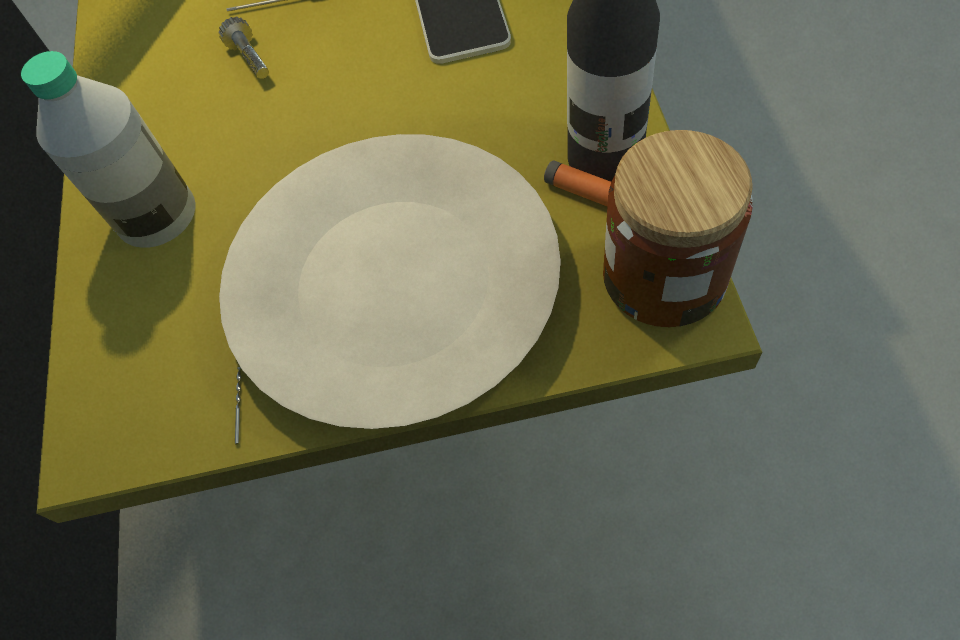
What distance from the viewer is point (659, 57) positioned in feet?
5.018

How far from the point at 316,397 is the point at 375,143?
0.720 ft

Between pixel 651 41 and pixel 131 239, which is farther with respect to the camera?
pixel 131 239

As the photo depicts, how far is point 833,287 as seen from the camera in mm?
1259

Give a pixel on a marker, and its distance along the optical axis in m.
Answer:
(577, 182), 0.610 m

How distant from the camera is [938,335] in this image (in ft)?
3.948

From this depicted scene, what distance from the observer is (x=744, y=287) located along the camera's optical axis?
4.183 ft

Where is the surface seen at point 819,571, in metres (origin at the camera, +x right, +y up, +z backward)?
(0.451, -0.334, -1.061)

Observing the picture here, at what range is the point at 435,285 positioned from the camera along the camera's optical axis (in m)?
0.593

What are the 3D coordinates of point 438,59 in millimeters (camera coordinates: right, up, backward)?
(-36, 229, -701)

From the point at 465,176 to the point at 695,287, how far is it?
0.210 meters

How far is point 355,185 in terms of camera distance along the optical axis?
63.8cm

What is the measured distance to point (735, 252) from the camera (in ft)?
1.643

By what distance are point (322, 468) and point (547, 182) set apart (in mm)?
724

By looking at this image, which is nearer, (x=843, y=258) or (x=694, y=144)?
(x=694, y=144)

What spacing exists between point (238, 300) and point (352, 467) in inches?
25.74

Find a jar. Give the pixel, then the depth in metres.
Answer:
[675,226], 0.467 metres

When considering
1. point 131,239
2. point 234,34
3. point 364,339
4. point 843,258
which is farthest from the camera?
point 843,258

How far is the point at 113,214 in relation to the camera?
1.979 ft
